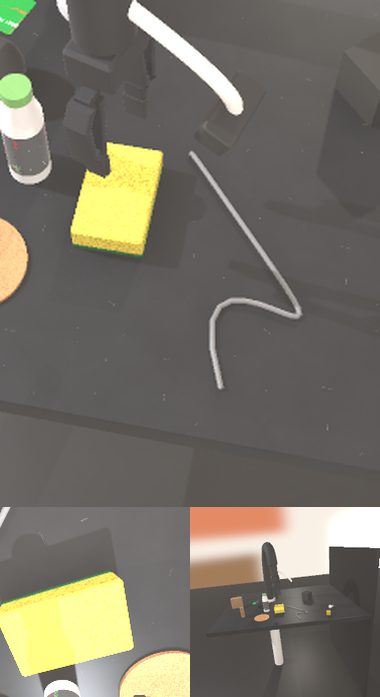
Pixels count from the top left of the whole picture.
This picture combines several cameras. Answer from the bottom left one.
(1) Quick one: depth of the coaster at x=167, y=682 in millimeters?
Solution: roughly 268 mm
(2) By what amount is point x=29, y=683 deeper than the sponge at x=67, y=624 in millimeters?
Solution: roughly 54 mm
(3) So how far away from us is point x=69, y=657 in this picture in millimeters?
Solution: roughly 192 mm
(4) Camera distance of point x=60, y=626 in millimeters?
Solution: roughly 177 mm
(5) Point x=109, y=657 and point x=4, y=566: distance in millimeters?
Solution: roughly 149 mm
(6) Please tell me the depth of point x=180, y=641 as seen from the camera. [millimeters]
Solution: roughly 253 mm
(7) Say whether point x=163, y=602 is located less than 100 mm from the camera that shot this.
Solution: no
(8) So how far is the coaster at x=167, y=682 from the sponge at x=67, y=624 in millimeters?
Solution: roughly 156 mm
